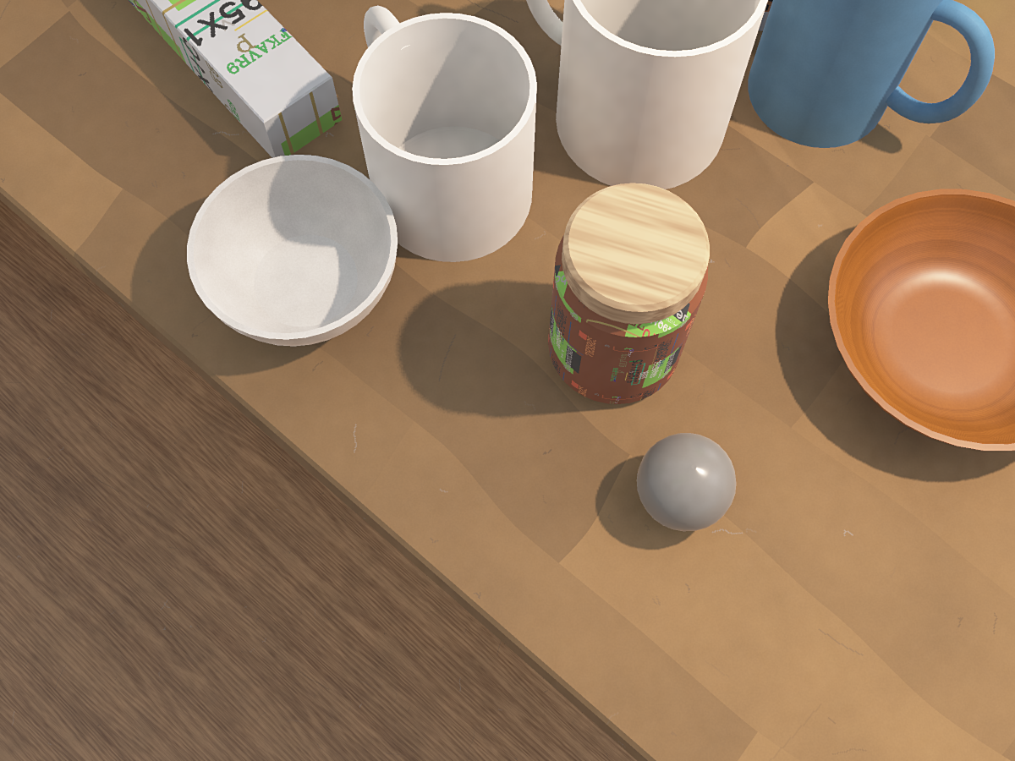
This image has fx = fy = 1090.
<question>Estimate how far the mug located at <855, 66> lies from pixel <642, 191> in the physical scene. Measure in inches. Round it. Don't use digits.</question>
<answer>Six inches.</answer>
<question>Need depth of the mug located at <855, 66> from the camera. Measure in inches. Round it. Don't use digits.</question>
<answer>Twenty inches.</answer>
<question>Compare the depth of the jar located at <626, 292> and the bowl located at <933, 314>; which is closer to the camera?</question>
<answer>The jar.</answer>
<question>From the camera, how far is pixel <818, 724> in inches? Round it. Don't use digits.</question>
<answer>Eighteen inches.</answer>
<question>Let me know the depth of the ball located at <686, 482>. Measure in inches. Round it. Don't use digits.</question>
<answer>Eighteen inches.</answer>
